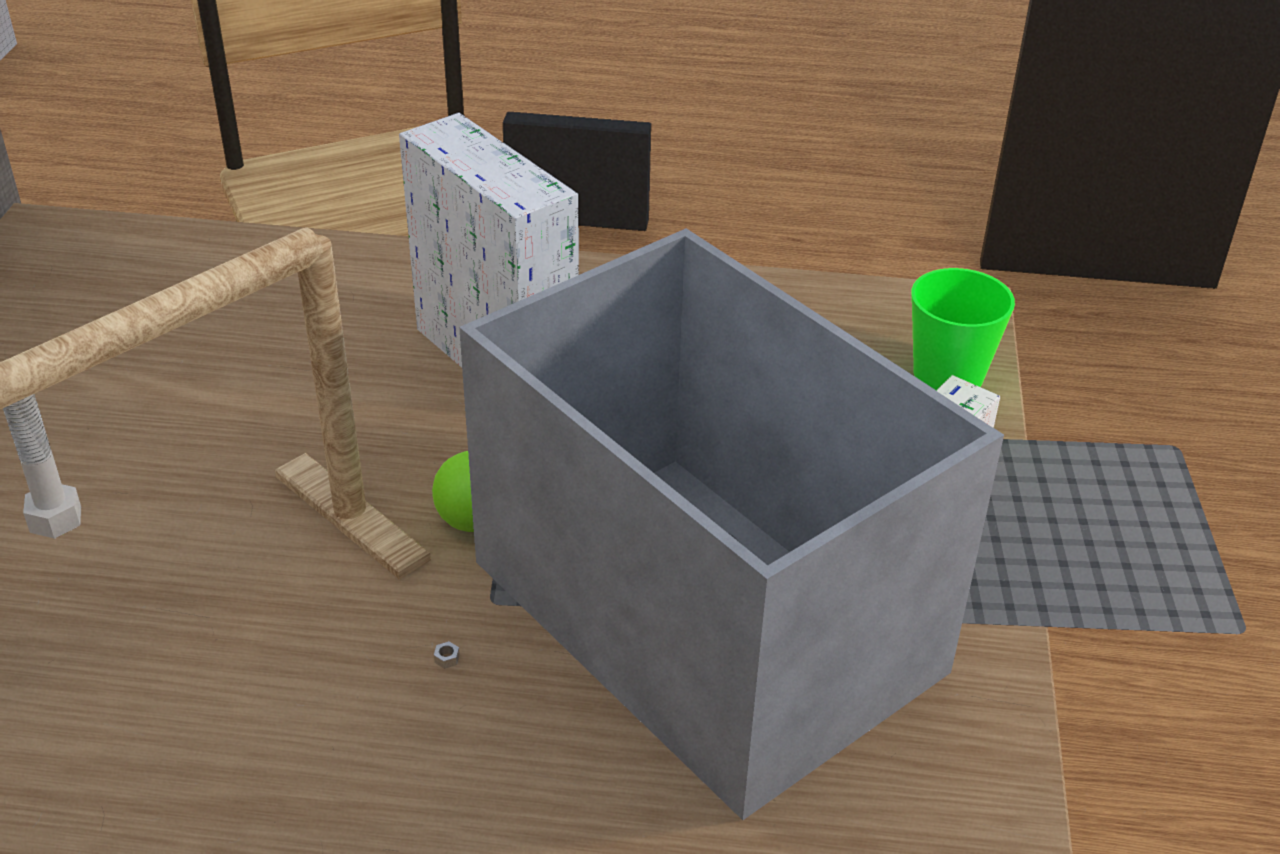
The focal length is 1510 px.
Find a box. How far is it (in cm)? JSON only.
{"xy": [480, 227], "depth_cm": 120.4}
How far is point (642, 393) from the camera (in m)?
1.165
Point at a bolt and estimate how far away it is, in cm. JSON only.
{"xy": [47, 493], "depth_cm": 96.1}
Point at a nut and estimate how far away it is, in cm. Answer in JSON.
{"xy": [446, 650], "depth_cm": 107.8}
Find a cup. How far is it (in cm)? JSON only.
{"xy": [956, 341], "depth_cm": 126.9}
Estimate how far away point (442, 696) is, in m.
1.049
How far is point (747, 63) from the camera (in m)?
3.814
